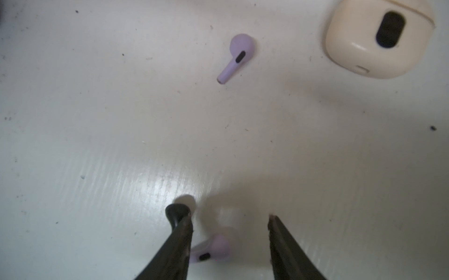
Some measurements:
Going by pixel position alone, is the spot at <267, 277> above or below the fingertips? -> below
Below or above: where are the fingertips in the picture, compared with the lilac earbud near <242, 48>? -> below
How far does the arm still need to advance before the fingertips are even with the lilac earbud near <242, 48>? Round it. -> 6 centimetres
